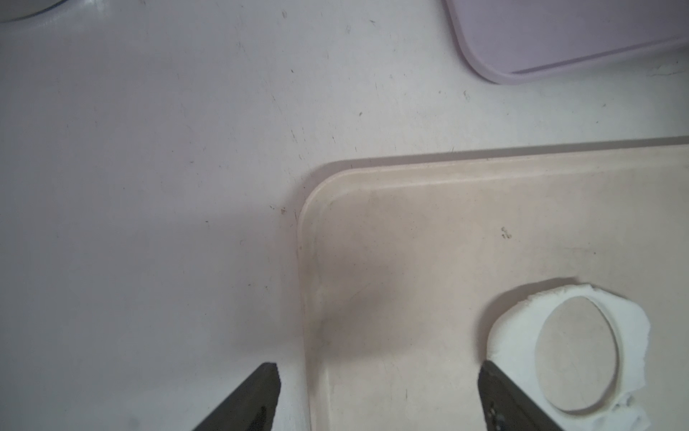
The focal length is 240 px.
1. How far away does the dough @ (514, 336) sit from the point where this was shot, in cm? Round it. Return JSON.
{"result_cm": 15}
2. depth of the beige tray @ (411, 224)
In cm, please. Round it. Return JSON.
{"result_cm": 15}
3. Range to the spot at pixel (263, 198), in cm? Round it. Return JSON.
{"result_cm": 15}
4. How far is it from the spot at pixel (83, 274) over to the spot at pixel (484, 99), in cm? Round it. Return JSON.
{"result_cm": 26}
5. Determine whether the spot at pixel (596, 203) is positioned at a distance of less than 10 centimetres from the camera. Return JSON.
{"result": false}
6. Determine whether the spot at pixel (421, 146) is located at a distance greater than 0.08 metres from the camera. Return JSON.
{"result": true}
